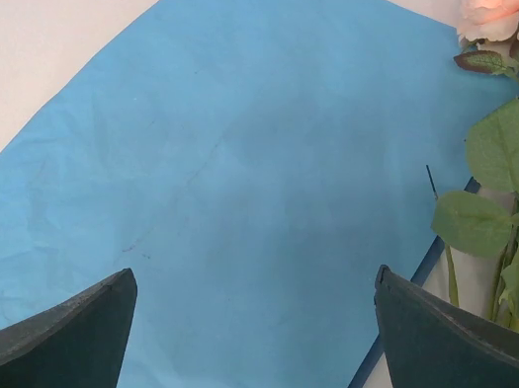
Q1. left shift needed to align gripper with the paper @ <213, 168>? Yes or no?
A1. yes

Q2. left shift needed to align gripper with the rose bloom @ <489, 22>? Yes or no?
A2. no

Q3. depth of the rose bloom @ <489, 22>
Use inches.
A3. The rose bloom @ <489, 22> sits 10.0 in from the camera.

